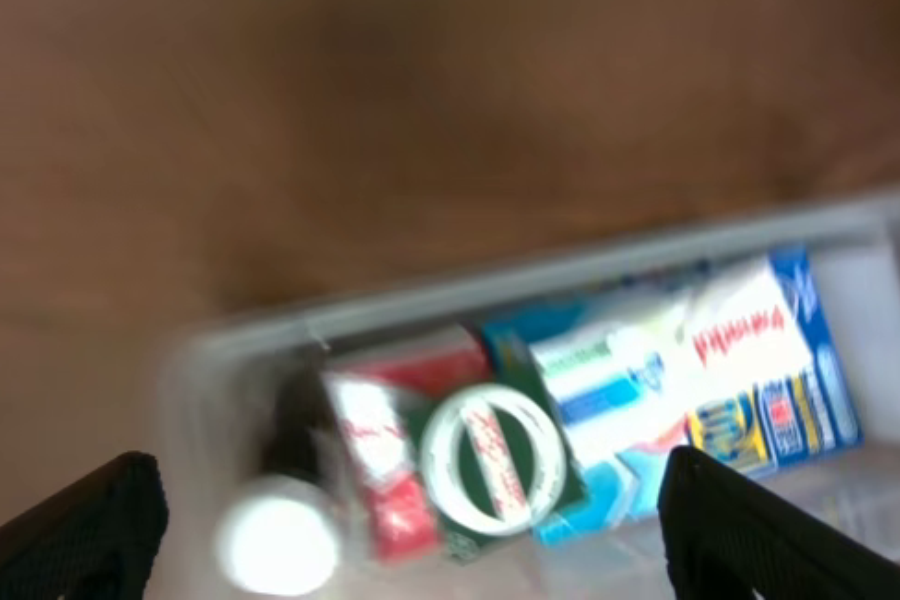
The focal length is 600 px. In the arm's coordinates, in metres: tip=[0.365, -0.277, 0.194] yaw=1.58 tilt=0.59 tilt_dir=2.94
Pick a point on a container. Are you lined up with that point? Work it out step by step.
Container: at (895, 490)
Going straight down, the gripper lands at: (338, 393)
Offset right in the image ≈ 0.234 m
Offset up in the image ≈ -0.037 m
Image right, in the arm's axes = (cos(yaw), sin(yaw)) = (cos(1.58), sin(1.58)) = (-0.009, 1.000)
Image up, in the arm's axes = (-sin(yaw), cos(yaw)) = (-1.000, -0.009)
Move = offset right × image right + offset up × image up = 0.234 × (-0.009, 1.000) + (-0.037) × (-1.000, -0.009) = (0.035, 0.234) m
Target = tip + move = (0.365, -0.277) + (0.035, 0.234) = (0.400, -0.043) m
Distance to move = √(0.035² + 0.234²) = 0.237 m
Lined up (within 0.02 m)? 0.237 ≥ 0.02, so no
